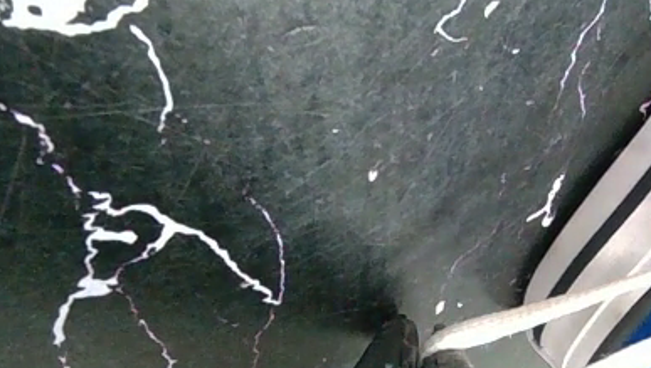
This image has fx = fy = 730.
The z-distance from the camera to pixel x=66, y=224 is 9 cm.
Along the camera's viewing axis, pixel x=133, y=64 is 8 cm out.
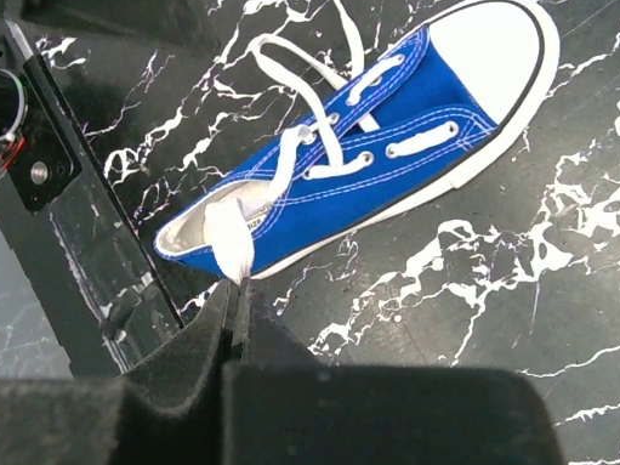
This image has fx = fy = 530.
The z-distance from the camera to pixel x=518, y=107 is 29 cm.
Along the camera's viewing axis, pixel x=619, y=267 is 30 cm out.
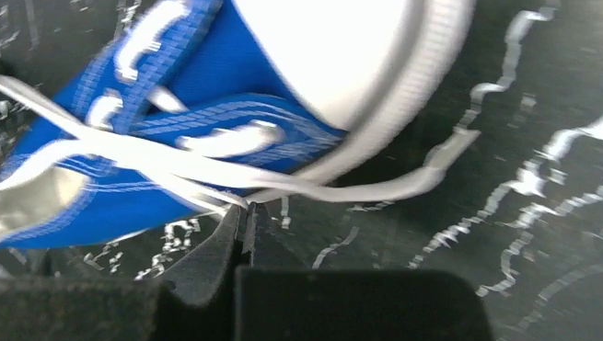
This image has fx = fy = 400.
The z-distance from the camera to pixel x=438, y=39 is 12 cm.
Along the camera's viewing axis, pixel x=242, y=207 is 14 cm out.
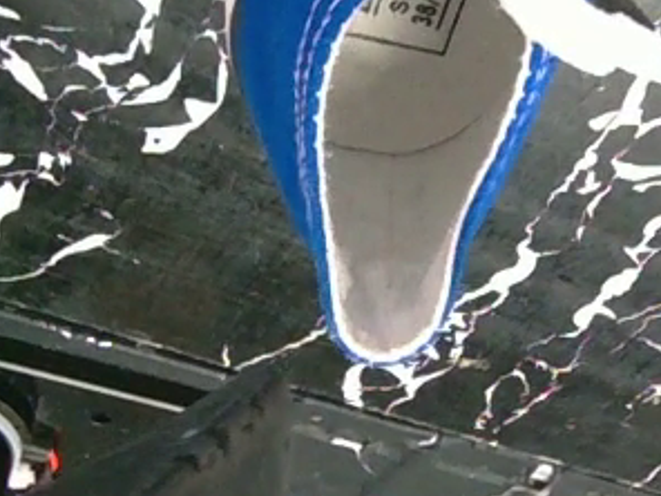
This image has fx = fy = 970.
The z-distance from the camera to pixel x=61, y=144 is 24 cm.
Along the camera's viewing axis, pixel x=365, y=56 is 21 cm out.
